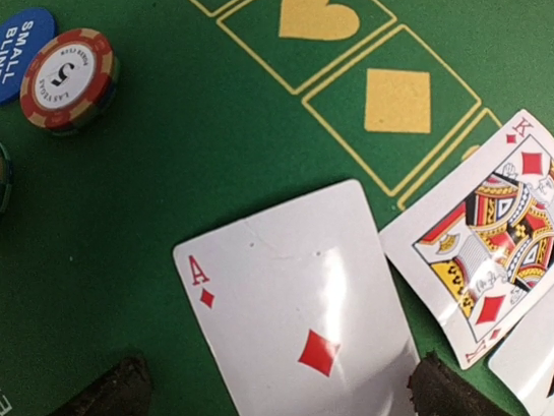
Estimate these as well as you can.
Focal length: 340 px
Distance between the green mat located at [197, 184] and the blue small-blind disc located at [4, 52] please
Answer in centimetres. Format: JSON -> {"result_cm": 11.2}
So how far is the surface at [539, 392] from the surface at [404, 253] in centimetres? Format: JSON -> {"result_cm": 7.9}
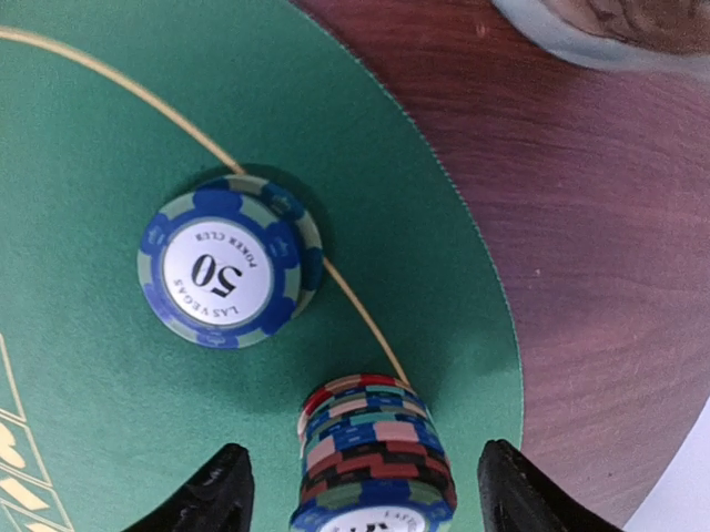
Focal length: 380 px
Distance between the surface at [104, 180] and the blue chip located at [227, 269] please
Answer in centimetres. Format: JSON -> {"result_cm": 4.0}
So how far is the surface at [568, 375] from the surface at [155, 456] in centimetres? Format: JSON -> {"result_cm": 15.4}
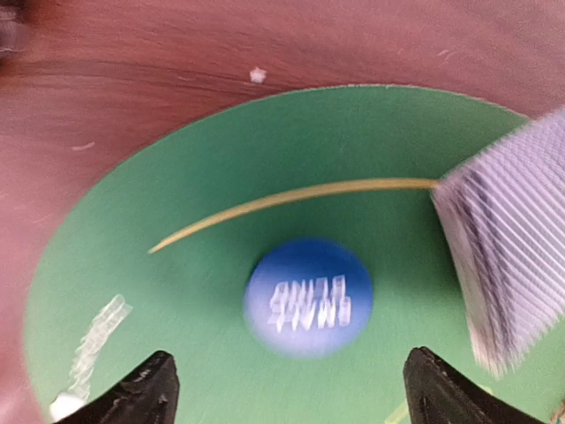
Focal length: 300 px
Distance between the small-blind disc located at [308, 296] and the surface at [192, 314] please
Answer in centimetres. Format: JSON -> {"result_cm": 4.8}
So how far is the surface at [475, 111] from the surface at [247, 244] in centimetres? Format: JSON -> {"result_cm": 10.2}
